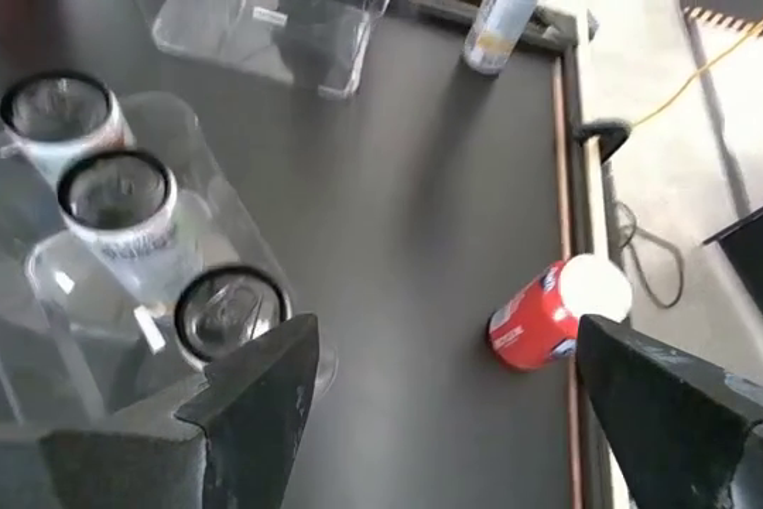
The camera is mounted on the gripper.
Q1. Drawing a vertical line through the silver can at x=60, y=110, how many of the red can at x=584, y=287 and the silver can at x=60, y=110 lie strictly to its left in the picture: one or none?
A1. none

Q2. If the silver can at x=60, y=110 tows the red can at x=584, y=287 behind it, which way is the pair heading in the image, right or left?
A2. left

